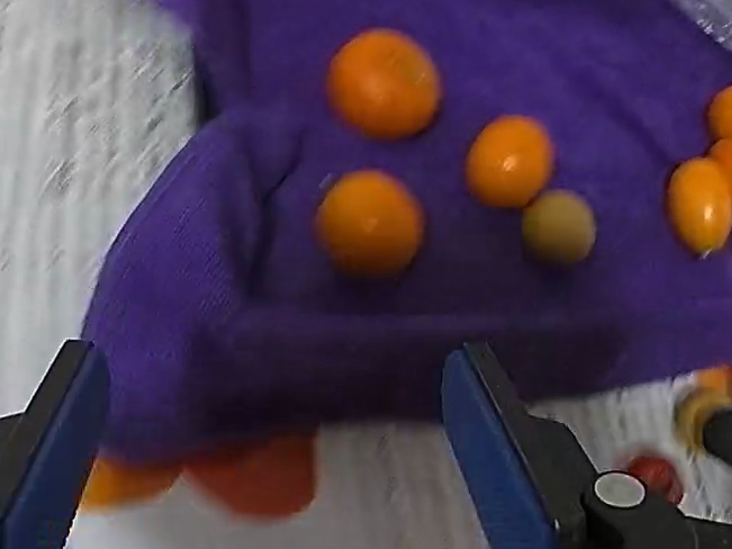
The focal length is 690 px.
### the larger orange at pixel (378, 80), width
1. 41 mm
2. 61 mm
1.

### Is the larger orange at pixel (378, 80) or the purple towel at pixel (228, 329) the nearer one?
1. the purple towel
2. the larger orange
1.

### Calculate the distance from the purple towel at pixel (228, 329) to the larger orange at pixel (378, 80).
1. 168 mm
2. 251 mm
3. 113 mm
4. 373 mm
3.

